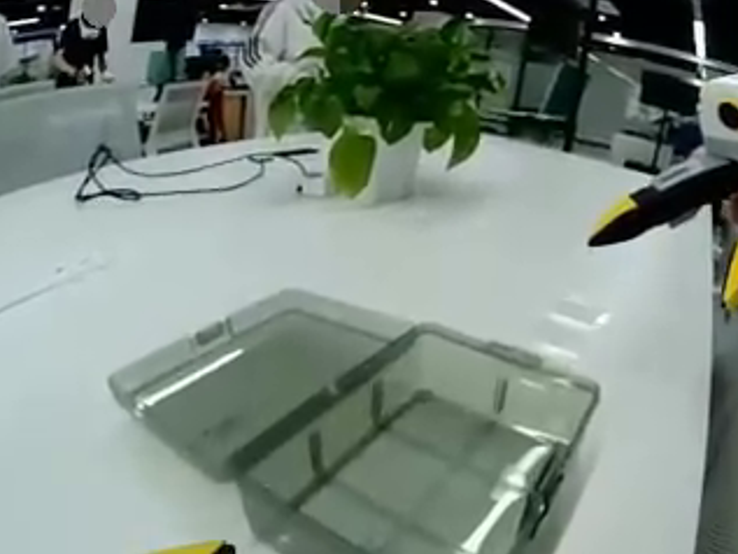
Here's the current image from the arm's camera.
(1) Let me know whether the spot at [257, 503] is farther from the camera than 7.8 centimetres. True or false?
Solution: True.
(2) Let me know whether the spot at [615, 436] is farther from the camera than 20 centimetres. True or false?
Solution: True.
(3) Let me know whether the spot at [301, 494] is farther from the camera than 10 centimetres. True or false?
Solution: True.
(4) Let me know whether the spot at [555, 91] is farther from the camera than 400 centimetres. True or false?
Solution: False.
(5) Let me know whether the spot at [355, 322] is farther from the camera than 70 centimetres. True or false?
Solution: False.
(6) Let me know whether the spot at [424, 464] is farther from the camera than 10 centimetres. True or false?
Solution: True.
